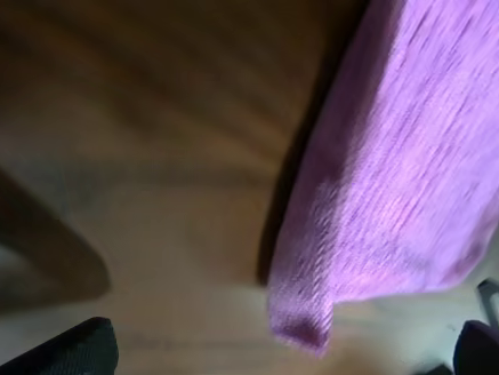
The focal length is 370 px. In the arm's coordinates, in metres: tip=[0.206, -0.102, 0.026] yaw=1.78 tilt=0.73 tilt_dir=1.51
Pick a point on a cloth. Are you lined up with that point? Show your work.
Cloth: pixel (469, 74)
Where the gripper would land if it went straight down: (198, 254)
Gap right in the picture ~ 0.143 m
Gap up in the picture ~ 0.033 m
Picture right, in the arm's axes = (cos(yaw), sin(yaw)) = (cos(1.78), sin(1.78)) = (-0.208, 0.978)
Picture up, in the arm's axes = (-sin(yaw), cos(yaw)) = (-0.978, -0.208)
Move = gap right * picture right + gap up * picture up = 0.143 * (-0.208, 0.978) + 0.033 * (-0.978, -0.208) = (-0.062, 0.133) m
New position = tip + move = (0.206, -0.102) + (-0.062, 0.133) = (0.144, 0.031) m
Length of the move = sqrt((-0.062)**2 + 0.133**2) = 0.147 m
Lined up (within 0.02 m)? 0.147 >= 0.02, so no
